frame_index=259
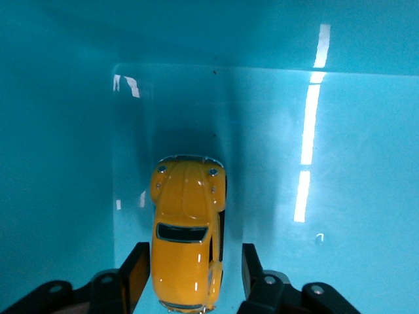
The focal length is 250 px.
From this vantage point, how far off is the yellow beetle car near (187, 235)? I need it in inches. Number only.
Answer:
5.0
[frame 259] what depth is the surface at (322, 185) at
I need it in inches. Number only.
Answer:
6.1
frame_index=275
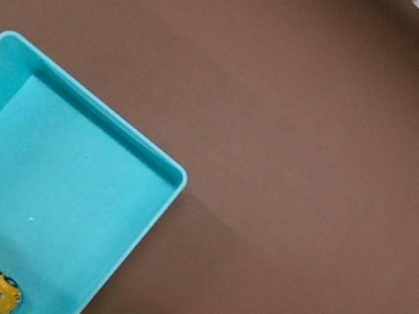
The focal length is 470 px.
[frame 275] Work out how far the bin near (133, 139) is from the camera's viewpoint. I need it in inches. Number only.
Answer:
20.8
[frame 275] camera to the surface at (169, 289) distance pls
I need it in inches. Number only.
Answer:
22.4
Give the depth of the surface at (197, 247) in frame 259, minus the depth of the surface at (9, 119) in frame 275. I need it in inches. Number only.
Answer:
-17.5
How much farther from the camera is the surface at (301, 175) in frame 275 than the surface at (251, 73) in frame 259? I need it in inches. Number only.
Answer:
17.7
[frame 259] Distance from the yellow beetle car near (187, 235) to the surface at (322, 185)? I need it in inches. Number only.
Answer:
3.4
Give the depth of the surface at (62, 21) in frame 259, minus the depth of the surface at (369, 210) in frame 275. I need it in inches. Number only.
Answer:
-19.3
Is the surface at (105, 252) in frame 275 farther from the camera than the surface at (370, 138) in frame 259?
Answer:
yep
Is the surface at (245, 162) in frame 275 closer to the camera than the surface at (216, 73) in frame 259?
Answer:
nope
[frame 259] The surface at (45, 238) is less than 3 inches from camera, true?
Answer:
nope
